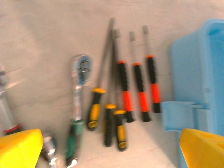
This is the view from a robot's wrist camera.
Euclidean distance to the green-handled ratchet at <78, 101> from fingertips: 0.11 m
